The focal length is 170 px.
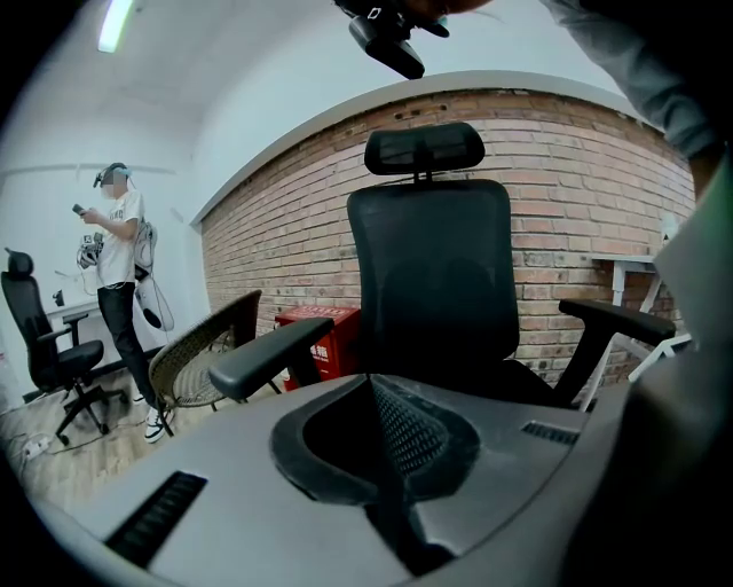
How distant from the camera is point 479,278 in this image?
43.4 cm

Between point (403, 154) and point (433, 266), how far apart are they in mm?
362

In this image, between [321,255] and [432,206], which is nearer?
[432,206]

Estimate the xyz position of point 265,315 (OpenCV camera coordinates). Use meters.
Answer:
(-0.786, 0.206, 1.236)

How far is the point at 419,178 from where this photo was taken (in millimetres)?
541

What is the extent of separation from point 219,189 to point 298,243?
1224 mm

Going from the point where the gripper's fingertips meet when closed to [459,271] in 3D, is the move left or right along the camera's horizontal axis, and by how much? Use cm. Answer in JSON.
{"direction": "right", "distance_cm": 25.7}

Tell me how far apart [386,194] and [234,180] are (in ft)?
4.603

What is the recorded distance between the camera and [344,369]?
0.681m

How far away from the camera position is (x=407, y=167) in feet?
1.551

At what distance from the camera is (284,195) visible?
3.211ft

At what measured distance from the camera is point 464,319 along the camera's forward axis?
1.443 feet

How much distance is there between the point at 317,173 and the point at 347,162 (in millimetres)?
198

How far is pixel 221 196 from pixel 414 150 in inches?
74.28

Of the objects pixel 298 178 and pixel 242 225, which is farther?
pixel 242 225

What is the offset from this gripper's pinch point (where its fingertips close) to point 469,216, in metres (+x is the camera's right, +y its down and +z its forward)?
(0.307, -0.278, 0.350)

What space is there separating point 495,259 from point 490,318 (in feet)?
0.548

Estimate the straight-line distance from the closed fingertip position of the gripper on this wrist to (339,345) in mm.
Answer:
569

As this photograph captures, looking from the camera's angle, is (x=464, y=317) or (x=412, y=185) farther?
(x=412, y=185)

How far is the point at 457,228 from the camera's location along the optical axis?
1.530 feet

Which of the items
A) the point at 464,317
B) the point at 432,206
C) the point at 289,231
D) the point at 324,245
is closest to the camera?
the point at 464,317

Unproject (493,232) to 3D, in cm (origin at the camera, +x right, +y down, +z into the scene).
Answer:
(37.7, -17.1, 43.3)

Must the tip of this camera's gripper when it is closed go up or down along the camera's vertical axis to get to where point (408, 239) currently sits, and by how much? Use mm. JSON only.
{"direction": "up", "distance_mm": 206}

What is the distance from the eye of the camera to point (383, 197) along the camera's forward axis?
53.8 cm

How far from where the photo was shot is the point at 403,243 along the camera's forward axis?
0.502m

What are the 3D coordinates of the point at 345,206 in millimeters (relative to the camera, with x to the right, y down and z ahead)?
(-98, -398, 783)

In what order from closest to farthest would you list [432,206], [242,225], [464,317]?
[464,317] → [432,206] → [242,225]
